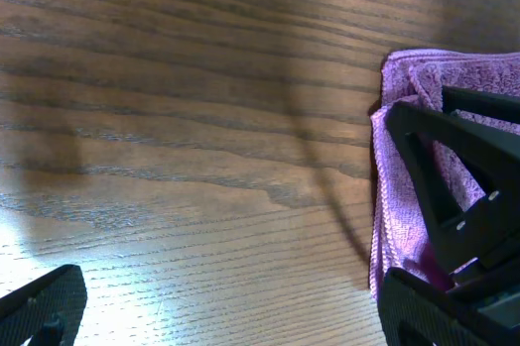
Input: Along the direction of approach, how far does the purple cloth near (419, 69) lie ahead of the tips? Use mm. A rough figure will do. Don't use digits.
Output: one hundred ten millimetres
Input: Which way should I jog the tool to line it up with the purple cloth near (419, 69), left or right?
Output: right
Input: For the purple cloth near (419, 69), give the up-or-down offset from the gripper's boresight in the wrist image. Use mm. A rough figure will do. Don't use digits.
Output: up by forty-four millimetres
